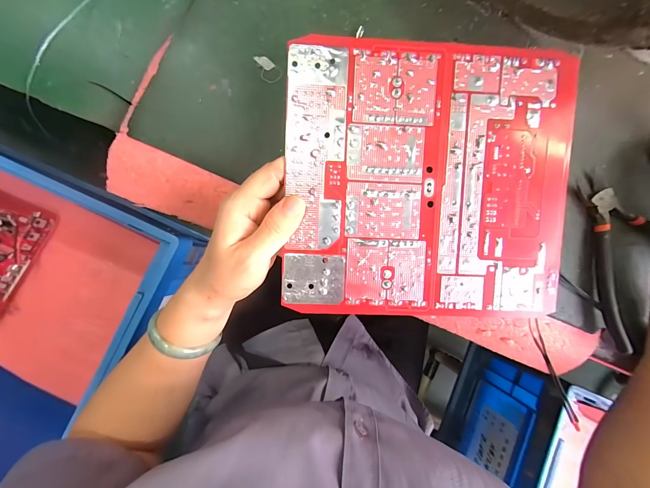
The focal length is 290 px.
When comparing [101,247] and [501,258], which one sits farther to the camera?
[101,247]

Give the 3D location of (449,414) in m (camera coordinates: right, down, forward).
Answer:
(0.259, 0.354, 0.611)

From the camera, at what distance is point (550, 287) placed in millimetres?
217

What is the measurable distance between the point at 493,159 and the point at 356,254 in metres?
0.118

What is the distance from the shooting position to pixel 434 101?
20.2 centimetres

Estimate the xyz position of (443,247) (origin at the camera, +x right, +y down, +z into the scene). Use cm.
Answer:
(8.5, 0.2, 21.2)

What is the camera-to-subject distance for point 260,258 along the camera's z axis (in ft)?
0.651

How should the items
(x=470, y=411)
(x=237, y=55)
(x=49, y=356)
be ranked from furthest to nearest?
1. (x=470, y=411)
2. (x=49, y=356)
3. (x=237, y=55)

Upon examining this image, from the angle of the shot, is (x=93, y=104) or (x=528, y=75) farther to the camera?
(x=93, y=104)

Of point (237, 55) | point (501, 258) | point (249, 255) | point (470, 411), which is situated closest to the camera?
point (249, 255)

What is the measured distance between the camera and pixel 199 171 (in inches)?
9.37

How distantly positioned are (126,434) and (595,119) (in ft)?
1.637

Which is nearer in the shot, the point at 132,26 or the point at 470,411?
the point at 132,26

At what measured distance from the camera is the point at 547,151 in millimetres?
205

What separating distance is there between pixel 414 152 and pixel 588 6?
0.187 metres

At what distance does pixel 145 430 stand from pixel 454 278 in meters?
0.276

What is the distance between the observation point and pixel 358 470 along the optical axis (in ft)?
0.616

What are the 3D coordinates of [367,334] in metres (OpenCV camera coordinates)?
(0.064, 0.137, 0.445)

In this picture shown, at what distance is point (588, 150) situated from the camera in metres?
0.268

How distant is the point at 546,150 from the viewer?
8.04 inches

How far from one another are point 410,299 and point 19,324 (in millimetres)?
629

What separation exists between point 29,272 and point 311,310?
1.814ft

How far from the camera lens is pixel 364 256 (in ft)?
0.690
